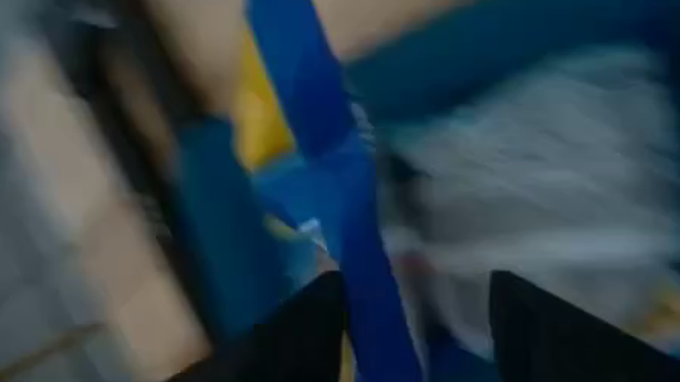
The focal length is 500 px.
point (x=657, y=229) z-depth: 14.8cm
range point (x=627, y=202) to point (x=210, y=67): 19.4cm
point-to-point distance point (x=657, y=229)–point (x=647, y=11): 6.7cm
distance from camera to point (x=168, y=100): 25.3cm
estimated depth of point (x=190, y=309): 27.6cm
more distant: point (x=219, y=35) or point (x=627, y=202): point (x=219, y=35)
